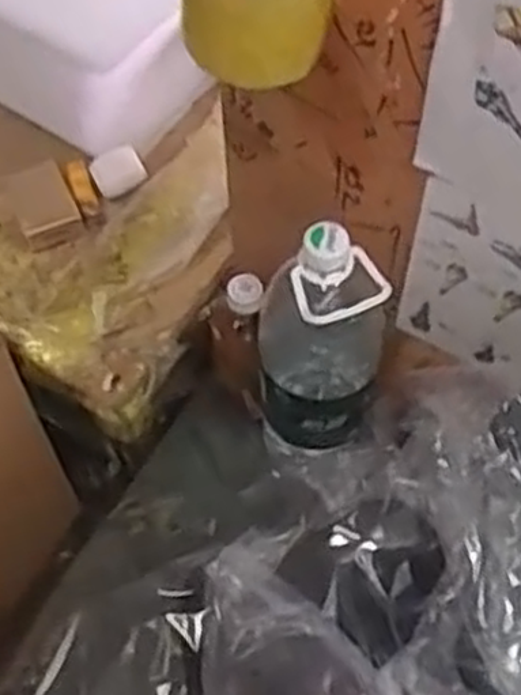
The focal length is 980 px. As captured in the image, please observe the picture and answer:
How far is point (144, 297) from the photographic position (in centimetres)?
92.7

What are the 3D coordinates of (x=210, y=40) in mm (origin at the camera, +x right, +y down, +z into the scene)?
(-27, -167, 531)

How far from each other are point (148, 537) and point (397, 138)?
45.6 centimetres

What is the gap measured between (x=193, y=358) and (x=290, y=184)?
23.4 cm

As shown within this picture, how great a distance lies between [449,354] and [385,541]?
0.255 meters

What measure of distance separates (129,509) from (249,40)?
1.733 feet

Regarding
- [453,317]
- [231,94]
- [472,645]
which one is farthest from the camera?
[453,317]

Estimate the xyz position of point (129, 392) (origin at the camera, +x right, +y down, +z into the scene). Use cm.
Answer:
(-12.0, 4.1, 91.2)

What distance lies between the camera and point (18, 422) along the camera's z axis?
30.83 inches

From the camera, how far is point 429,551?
606mm

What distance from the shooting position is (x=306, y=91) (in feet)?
2.097

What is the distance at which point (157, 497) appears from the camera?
36.64 inches

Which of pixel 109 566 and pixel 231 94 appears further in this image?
pixel 109 566

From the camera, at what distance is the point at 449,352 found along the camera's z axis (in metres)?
0.807

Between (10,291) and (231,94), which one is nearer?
(231,94)

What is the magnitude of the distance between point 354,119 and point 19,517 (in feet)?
1.532

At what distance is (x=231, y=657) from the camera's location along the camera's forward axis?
579 mm

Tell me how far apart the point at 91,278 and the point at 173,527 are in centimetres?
25.0

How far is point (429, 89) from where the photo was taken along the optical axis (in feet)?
1.897

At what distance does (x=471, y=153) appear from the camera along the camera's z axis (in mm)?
610

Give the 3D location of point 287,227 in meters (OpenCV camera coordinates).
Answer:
(0.023, -0.099, 0.809)

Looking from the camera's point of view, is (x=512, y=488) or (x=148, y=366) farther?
(x=148, y=366)

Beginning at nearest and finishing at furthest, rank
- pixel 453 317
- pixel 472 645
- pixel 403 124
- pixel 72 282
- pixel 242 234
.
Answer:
pixel 472 645 → pixel 403 124 → pixel 453 317 → pixel 242 234 → pixel 72 282
